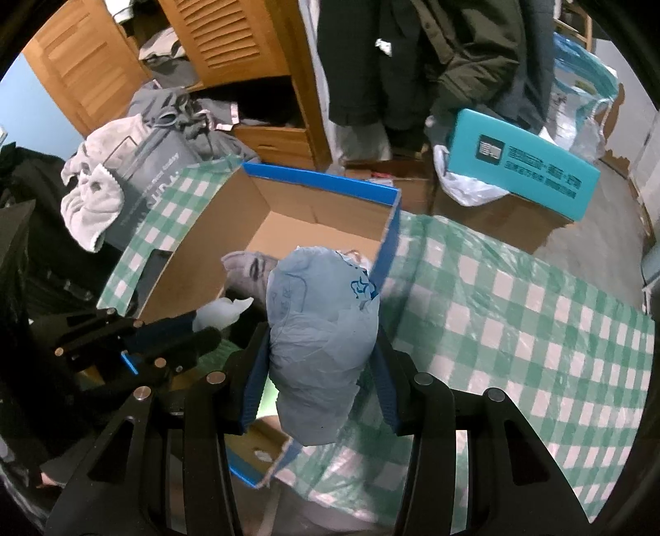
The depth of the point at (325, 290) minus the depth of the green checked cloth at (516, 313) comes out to -16.5 centimetres.
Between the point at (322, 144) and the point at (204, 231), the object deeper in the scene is the point at (322, 144).
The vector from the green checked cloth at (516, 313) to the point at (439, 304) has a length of 11.9 centimetres.
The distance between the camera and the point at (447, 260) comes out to 30.3 centimetres.
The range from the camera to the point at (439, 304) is 28.5 centimetres.
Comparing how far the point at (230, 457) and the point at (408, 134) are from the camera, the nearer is the point at (230, 457).
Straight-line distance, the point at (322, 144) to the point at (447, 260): 67.1 centimetres.
